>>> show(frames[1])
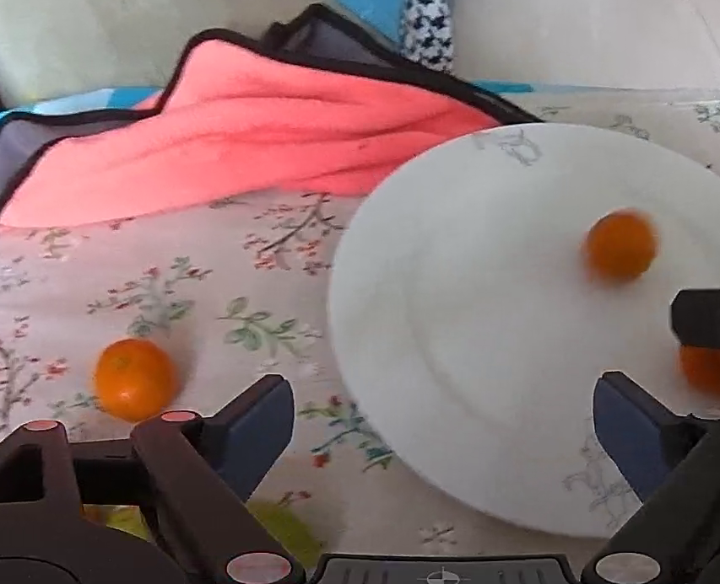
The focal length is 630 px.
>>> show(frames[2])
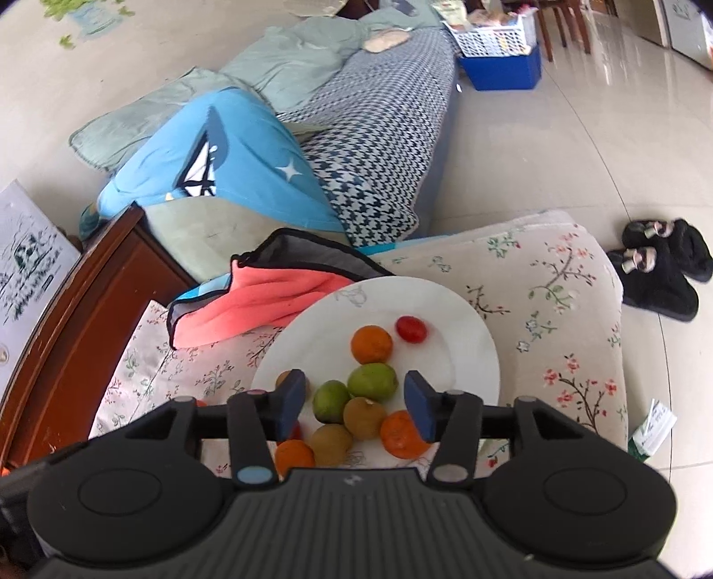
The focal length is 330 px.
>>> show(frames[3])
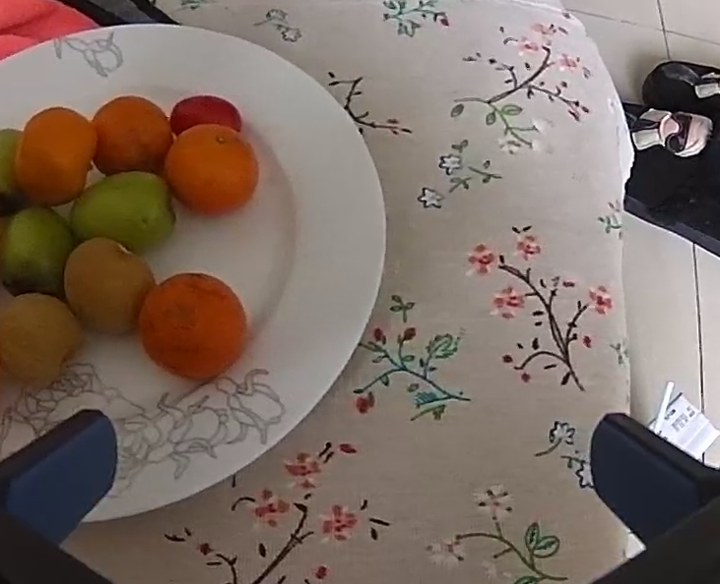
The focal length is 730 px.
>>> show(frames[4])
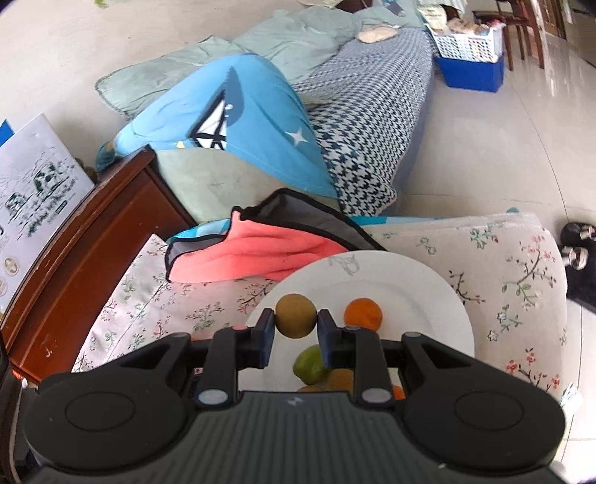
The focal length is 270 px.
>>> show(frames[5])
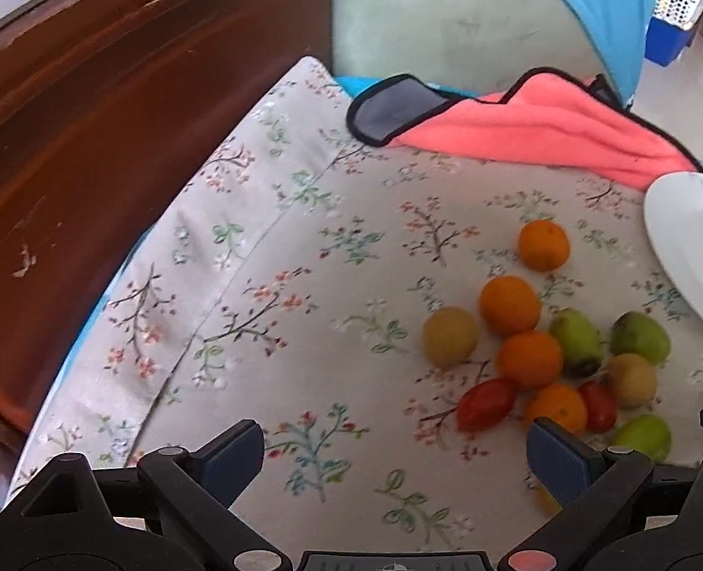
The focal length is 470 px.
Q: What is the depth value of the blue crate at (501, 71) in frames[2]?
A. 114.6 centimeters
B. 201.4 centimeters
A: A
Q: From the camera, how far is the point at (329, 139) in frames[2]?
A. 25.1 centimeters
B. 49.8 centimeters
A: B
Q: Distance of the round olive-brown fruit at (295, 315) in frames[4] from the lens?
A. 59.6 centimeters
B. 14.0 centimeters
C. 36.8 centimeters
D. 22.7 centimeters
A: B
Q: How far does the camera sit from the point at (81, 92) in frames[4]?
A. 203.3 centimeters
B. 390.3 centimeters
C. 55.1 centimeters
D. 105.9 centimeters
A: C
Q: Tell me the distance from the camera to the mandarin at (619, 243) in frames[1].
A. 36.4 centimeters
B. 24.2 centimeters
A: B
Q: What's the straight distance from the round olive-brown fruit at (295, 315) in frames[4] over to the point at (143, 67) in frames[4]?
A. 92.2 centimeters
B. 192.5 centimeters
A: A
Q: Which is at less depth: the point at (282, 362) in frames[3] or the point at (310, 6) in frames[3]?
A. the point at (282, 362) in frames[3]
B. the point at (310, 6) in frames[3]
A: A
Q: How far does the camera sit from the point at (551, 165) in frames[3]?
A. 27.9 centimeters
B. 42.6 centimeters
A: A
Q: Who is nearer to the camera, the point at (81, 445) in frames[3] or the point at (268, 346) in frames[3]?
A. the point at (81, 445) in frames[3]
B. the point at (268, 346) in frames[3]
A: A
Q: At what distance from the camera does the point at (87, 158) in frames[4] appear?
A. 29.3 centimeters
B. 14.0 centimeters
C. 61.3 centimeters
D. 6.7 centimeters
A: C
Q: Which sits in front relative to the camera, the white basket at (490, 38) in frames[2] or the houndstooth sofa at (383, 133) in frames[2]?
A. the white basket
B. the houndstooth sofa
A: B
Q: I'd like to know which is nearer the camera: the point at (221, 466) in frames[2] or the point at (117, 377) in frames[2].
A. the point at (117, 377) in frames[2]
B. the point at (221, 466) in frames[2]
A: B
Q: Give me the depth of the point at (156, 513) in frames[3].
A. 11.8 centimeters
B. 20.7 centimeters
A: B
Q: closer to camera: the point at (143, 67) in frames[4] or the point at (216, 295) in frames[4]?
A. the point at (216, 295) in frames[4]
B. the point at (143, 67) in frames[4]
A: A
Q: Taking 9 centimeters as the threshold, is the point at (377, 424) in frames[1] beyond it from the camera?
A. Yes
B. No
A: A
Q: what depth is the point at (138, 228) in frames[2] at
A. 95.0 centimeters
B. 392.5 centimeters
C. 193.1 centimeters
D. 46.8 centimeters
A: D
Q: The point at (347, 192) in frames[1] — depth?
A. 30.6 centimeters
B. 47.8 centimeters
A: A
